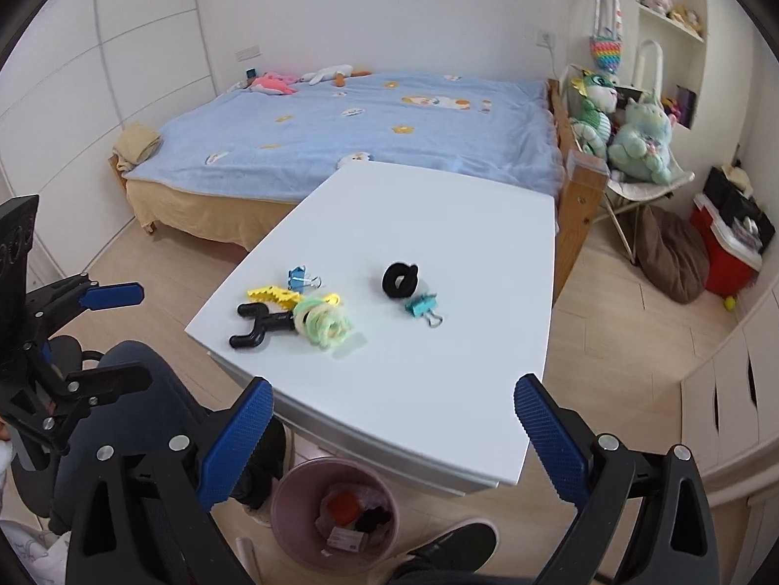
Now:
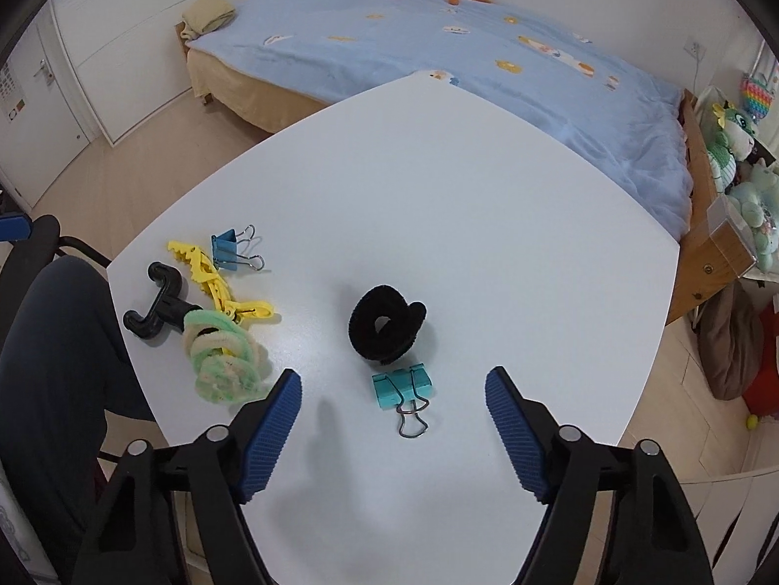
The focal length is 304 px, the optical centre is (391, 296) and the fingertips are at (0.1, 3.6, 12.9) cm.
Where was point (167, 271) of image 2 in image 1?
[255, 305]
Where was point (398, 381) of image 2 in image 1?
[418, 303]
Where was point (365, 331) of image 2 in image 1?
[393, 287]
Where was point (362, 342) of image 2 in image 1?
[393, 292]
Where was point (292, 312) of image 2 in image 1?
[348, 298]
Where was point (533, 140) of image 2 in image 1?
[439, 178]
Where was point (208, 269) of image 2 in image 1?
[287, 293]
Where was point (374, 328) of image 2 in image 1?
[395, 286]
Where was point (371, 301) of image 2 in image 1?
[390, 272]
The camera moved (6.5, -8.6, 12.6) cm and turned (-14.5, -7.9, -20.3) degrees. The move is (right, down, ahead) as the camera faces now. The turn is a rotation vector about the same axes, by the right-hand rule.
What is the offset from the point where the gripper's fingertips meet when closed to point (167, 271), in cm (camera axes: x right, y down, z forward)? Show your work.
In image 1: (255, 305)
Lens distortion: too large to triangulate
Depth by eye ≈ 15.4 cm
Right of the camera ≈ -14.2 cm
Down from the camera ≈ -1.6 cm
From the fingertips = (right, down, depth) - fingertips = (-14.2, -1.6, 15.4) - (0.1, 3.6, 12.9) = (-14.3, -5.2, 2.5) cm
Would the fingertips close on that exact spot? no
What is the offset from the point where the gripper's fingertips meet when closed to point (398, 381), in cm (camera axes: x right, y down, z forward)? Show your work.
In image 1: (418, 303)
Lens distortion: small
With the camera's turn undone = (418, 303) rotated by (14.5, 7.9, 20.3) degrees = (471, 243)
Disparity in y = 243 - 381 = -138 px
Pixels from centre = 243 - 296 = -53 px
Depth = (focal length * move down - pixels from centre * move ahead) / disparity = (304 * (-8.6) - (-53) * 12.6) / (-138) = (-2614.4 - (-667.8)) / (-138) = -1946.6 / (-138) = 14.1 cm
Right of the camera ≈ 0.3 cm
Down from the camera ≈ 4.1 cm
From the fingertips = (right, down, depth) - fingertips = (0.3, 4.1, 14.1) - (0.1, 3.6, 12.9) = (0.2, 0.5, 1.2) cm
Would the fingertips close on that exact spot? maybe
